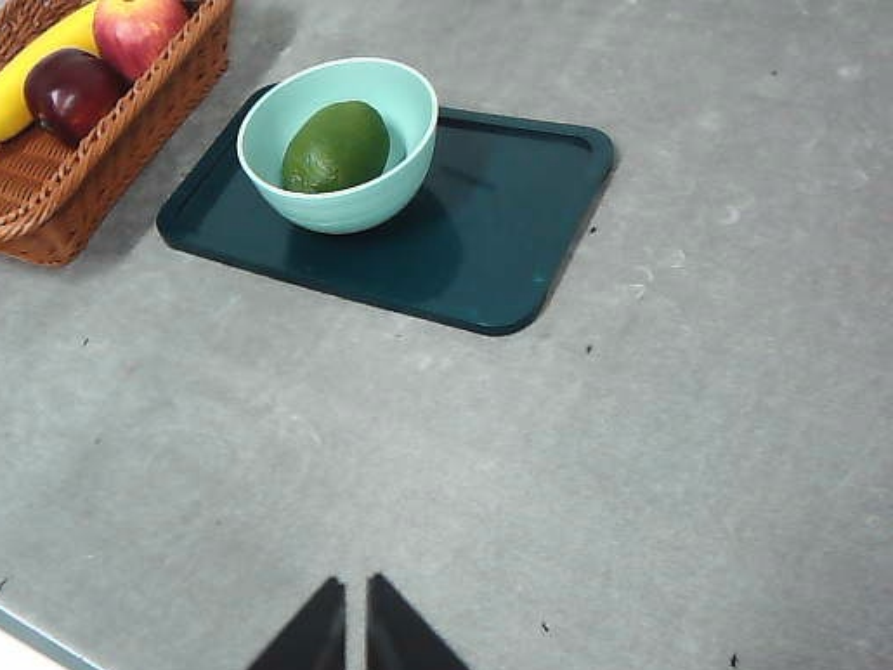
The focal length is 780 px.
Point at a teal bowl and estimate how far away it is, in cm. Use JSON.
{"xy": [338, 197], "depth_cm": 42.3}
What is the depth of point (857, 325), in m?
0.385
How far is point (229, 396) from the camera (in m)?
0.442
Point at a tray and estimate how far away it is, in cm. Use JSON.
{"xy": [493, 224], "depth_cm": 46.6}
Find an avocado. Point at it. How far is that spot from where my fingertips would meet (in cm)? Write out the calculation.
Where the fingertips would meet: at (358, 602), depth ≈ 12.3 cm
Avocado: at (333, 146), depth ≈ 44.5 cm
Ahead = object depth - fingertip depth = 44.5 - 12.3 = 32.2 cm
Right of the fingertips ≈ -1.1 cm
Down from the fingertips ≈ -18.2 cm
Straight-line distance = √(ahead² + right² + down²) = √(32.2² + (-1.1)² + (-18.2)²) = 37.0 cm
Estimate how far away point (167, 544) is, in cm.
39.9
